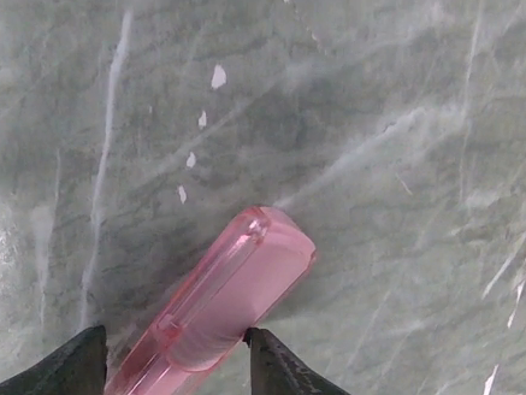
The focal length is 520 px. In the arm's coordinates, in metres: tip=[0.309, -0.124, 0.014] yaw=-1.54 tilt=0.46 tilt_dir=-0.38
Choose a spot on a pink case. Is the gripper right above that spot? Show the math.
Pink case: pixel (208, 320)
Going straight down, the gripper lands at: (176, 336)
Offset right in the picture ~ 0.008 m
Offset up in the picture ~ 0.010 m
Picture right, in the arm's axes = (cos(yaw), sin(yaw)) = (cos(-1.54), sin(-1.54)) = (0.031, -1.000)
Picture up, in the arm's axes = (-sin(yaw), cos(yaw)) = (1.000, 0.031)
Move = offset right * picture right + offset up * picture up = 0.008 * (0.031, -1.000) + 0.010 * (1.000, 0.031) = (0.010, -0.008) m
Target = tip + move = (0.309, -0.124) + (0.010, -0.008) = (0.319, -0.132) m
Distance to move = sqrt(0.010**2 + (-0.008)**2) = 0.013 m
Lined up (within 0.02 m)? 0.013 < 0.02, so yes
